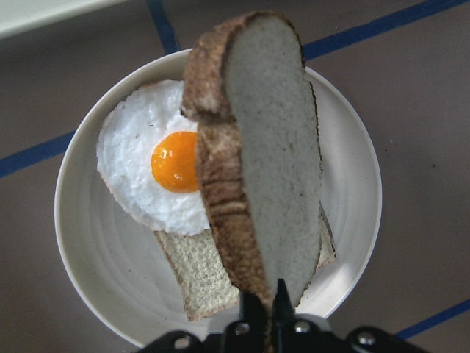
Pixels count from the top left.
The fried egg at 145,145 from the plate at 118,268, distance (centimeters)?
8.5
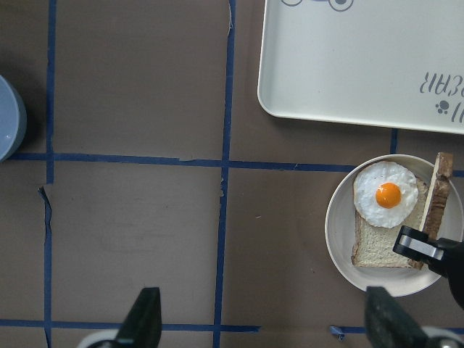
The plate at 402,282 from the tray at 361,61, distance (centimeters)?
31.7
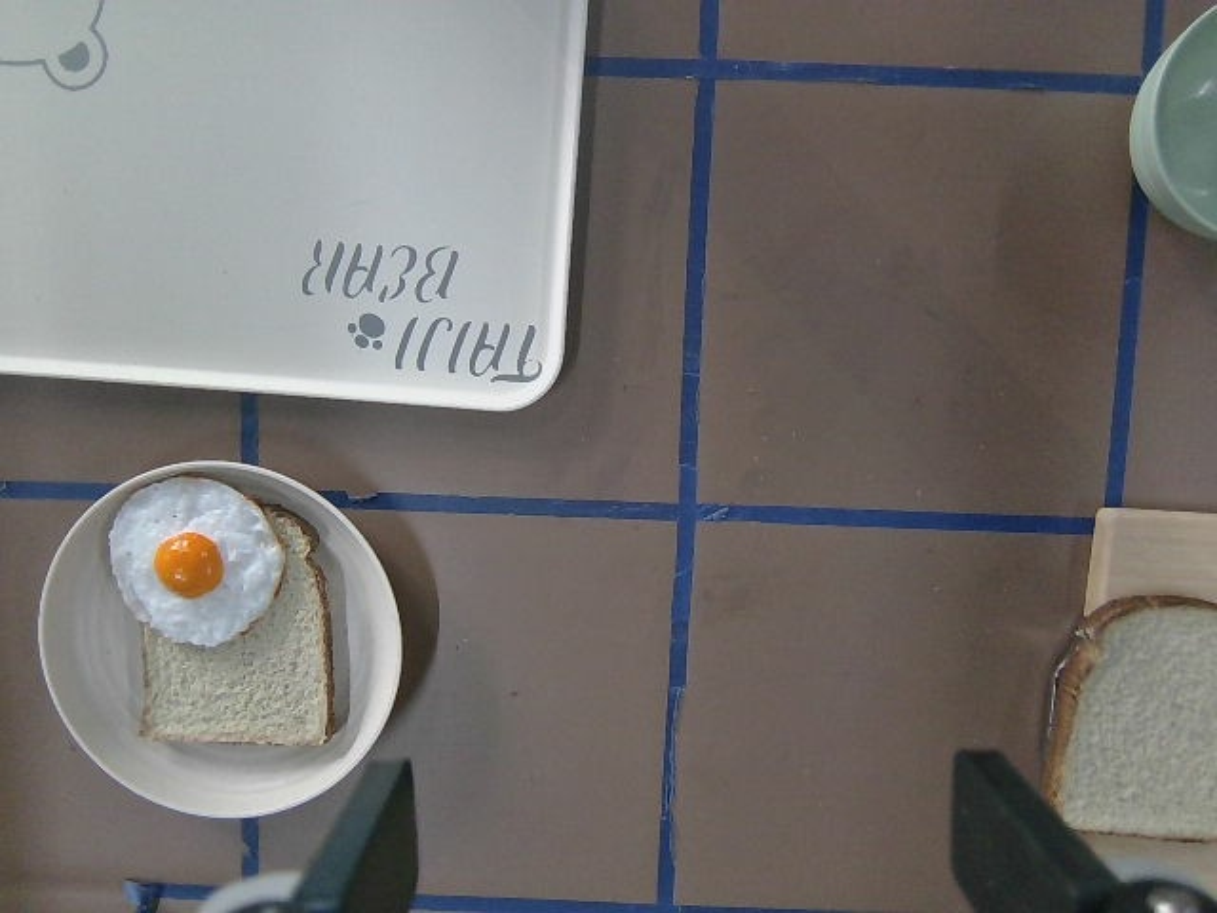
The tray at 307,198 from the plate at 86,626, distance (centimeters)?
26.7
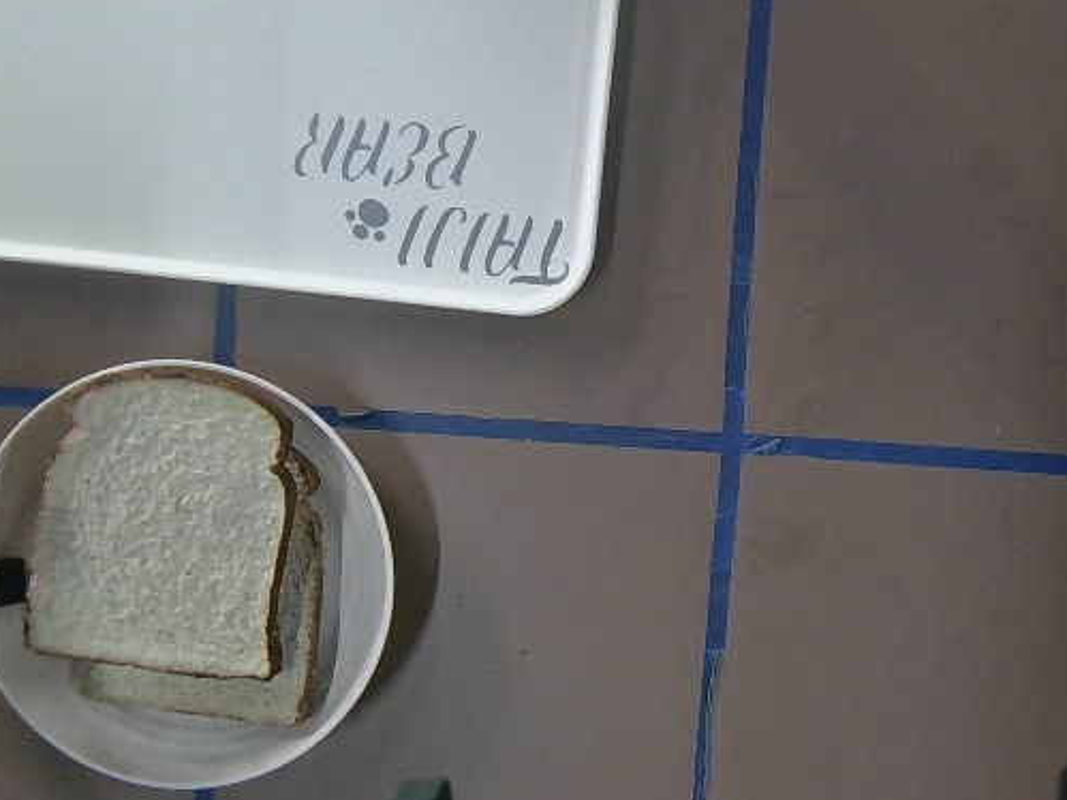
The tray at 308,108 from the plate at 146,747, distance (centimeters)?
31.0
